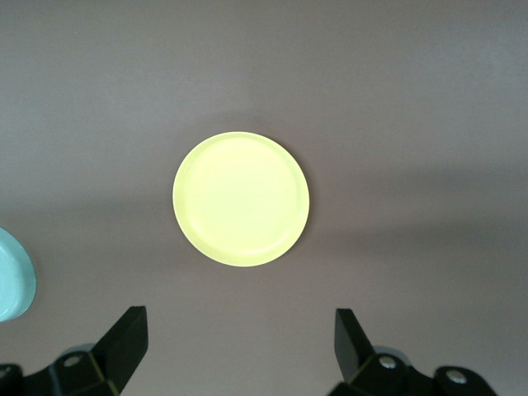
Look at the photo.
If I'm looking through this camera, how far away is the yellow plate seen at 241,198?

441 mm

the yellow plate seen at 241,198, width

185 mm

